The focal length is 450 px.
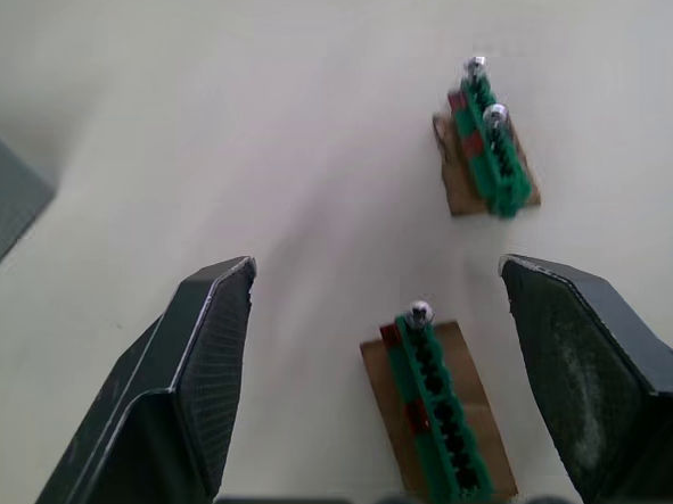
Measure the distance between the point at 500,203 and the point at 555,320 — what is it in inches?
2.13

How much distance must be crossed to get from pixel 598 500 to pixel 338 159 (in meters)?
0.11

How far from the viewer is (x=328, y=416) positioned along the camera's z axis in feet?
0.36

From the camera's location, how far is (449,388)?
0.316ft

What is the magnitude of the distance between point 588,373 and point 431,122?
0.10 m

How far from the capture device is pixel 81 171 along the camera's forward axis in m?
0.16

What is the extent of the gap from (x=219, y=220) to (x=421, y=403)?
0.08 meters

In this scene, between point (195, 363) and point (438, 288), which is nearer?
point (195, 363)

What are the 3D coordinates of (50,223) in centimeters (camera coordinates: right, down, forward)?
(-9.9, -1.0, 15.1)

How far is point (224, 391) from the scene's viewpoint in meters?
0.08

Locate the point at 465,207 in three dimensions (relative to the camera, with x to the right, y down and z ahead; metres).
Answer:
(0.038, -0.013, 0.133)

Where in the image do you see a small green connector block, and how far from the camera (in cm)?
[435, 410], 9.8 cm

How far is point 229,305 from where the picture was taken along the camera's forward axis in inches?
3.38

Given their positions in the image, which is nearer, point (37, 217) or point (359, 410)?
point (359, 410)

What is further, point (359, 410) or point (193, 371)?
point (359, 410)

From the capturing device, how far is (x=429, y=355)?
10.2 cm

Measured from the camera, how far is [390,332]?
110 millimetres

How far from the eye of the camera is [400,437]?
0.10 metres
